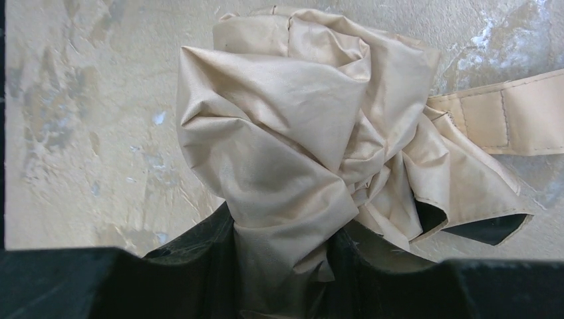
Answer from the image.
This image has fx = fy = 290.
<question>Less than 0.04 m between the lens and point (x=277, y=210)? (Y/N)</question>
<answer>N.</answer>
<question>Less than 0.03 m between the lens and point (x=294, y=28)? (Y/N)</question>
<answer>N.</answer>
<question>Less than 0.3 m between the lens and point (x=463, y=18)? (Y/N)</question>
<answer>Y.</answer>
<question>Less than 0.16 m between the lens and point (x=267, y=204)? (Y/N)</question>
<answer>Y.</answer>
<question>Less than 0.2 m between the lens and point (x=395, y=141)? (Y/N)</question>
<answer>Y.</answer>
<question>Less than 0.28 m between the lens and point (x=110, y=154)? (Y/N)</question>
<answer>Y.</answer>
